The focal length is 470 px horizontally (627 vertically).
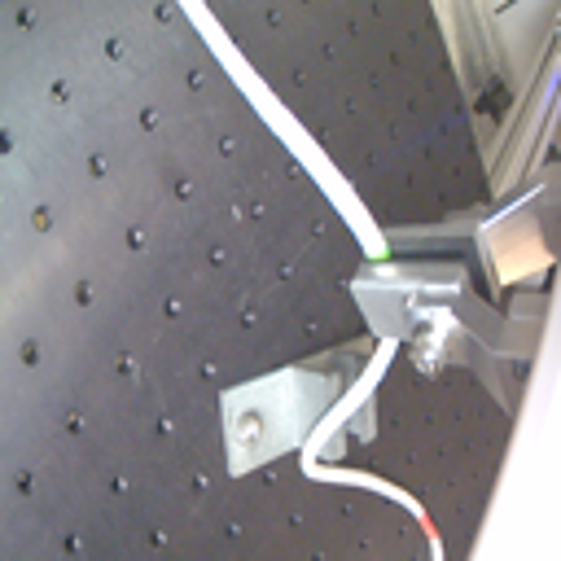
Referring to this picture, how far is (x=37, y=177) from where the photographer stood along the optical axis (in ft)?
0.476

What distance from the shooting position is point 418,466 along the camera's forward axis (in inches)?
10.39

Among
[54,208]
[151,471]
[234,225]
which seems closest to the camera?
[54,208]

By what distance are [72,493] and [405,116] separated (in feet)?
0.741

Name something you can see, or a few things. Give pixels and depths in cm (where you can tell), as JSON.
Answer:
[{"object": "cable", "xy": [269, 120]}, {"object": "fixture", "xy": [287, 409], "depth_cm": 20.5}]

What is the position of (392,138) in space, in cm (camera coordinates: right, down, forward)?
(6.4, -6.2, 25.3)

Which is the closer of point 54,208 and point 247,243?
point 54,208

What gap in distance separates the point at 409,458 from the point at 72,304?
198mm

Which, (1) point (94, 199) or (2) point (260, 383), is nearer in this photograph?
(1) point (94, 199)

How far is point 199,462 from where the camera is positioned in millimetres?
181

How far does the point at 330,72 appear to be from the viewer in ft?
0.740

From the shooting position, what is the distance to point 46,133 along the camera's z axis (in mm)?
147

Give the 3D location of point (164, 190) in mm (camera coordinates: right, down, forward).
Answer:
(-43, -27, 174)

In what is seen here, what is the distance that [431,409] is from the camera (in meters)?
0.271

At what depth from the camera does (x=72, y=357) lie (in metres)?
0.152

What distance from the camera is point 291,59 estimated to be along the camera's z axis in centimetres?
21.1

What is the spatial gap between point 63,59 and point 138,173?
0.043m
